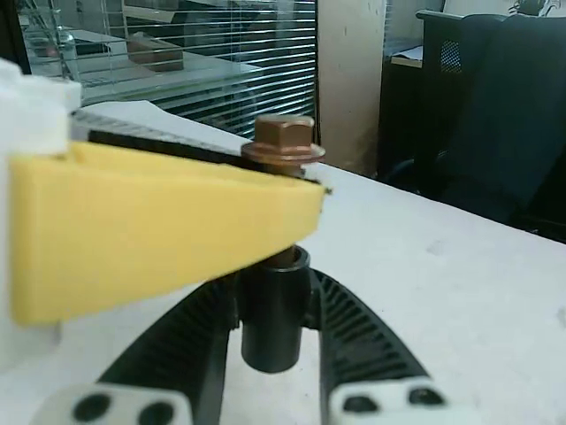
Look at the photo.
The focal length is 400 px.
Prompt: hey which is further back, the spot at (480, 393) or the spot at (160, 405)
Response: The spot at (480, 393).

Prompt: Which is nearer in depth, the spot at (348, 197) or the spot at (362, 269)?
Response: The spot at (362, 269).

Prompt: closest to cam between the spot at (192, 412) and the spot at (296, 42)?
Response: The spot at (192, 412).

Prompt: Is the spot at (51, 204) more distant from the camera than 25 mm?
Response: Yes.

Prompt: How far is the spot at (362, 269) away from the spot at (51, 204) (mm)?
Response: 309 mm.

